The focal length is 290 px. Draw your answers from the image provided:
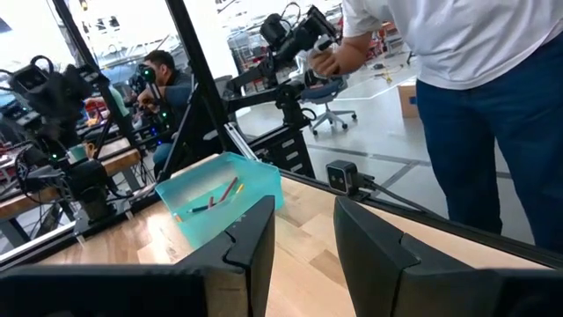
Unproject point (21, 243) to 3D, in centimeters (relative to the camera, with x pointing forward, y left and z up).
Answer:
(148.3, 137.8, -43.4)

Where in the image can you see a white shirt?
(457, 53)

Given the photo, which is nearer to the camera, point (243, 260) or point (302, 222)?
point (243, 260)

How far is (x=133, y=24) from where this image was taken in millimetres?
4000

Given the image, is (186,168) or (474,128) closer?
(474,128)

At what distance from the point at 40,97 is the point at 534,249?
0.793 meters

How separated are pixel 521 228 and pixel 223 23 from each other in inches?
184.42

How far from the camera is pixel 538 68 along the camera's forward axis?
510 mm

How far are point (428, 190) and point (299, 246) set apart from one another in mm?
1774

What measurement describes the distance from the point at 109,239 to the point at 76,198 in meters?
0.135

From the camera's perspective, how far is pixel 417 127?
115.59 inches

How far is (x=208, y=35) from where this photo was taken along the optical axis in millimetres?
4627

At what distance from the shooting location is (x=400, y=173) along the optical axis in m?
2.204

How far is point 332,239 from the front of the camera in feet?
1.263

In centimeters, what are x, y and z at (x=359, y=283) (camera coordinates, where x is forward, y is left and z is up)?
(8.1, -2.2, -3.5)

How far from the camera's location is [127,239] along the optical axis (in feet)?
1.910

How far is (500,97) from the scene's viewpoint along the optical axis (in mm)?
567

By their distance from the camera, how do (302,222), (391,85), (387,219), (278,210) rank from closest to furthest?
(387,219)
(302,222)
(278,210)
(391,85)
